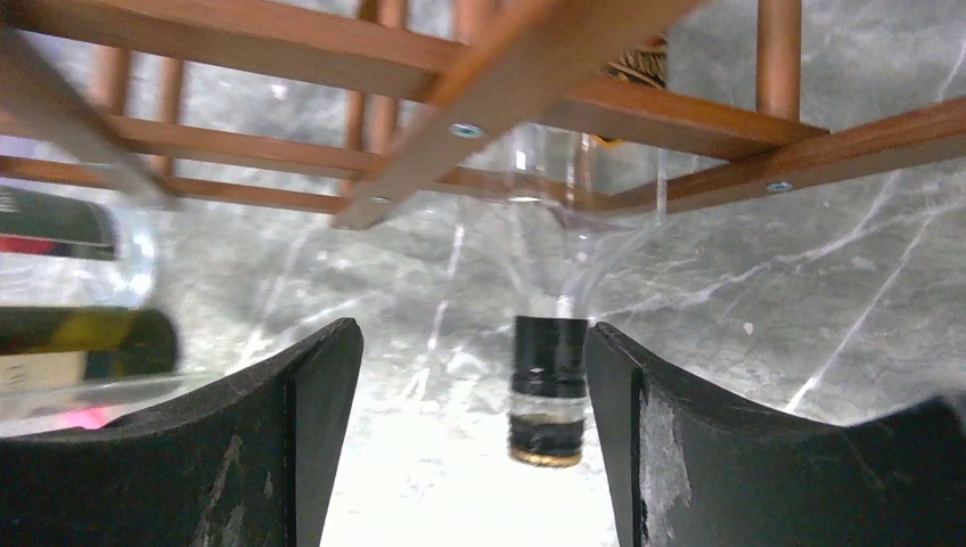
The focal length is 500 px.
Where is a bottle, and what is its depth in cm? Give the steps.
Pixel: (75, 350)
Edges: (89, 308), (89, 406)
Span in pixels = 406 − 308 = 98 px
Real span ≈ 6.8 cm
Distance = focal length × real span / span in pixels = 500 × 6.8 / 98 = 34.7 cm
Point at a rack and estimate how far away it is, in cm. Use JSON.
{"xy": [494, 79], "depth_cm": 9.6}
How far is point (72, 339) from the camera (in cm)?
32.7
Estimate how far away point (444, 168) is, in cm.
16.0
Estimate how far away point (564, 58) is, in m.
0.086
